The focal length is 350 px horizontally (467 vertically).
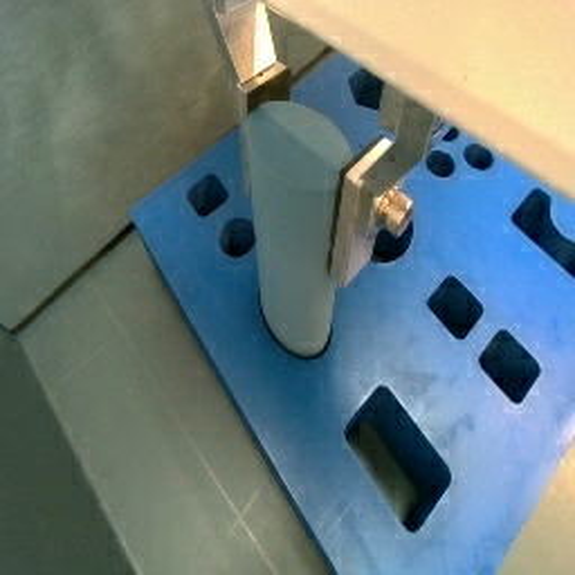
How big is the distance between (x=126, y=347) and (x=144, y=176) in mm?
106

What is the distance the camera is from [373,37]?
0.238 feet

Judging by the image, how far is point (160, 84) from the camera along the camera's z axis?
0.917 ft

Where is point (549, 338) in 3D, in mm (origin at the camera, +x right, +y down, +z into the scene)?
(136, 18, 176)

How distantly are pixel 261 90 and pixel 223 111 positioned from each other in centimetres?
19.7

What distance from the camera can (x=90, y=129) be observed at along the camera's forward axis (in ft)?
0.85

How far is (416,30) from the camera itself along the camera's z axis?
0.07 metres

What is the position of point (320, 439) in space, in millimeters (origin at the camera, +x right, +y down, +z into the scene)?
(18, 52, 162)

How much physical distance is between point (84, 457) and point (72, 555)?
5.6 cm

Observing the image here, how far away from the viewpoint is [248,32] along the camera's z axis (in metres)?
0.12

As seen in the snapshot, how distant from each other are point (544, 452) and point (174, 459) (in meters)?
0.19

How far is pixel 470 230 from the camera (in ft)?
0.67

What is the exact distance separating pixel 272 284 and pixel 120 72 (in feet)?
0.67

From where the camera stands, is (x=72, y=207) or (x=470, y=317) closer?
(x=470, y=317)

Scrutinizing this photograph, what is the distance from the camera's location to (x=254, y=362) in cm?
17.8

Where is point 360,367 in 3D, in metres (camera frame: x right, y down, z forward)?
(0.040, 0.029, 0.175)

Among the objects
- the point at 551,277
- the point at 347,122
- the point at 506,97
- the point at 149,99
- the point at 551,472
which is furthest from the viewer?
the point at 149,99

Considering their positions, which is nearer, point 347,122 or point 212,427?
point 212,427

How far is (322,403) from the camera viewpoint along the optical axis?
169 millimetres

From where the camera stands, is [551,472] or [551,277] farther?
[551,277]

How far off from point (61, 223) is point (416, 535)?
0.876 ft

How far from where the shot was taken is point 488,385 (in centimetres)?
16.8

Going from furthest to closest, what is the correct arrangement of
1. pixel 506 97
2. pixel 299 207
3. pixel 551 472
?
pixel 551 472
pixel 299 207
pixel 506 97
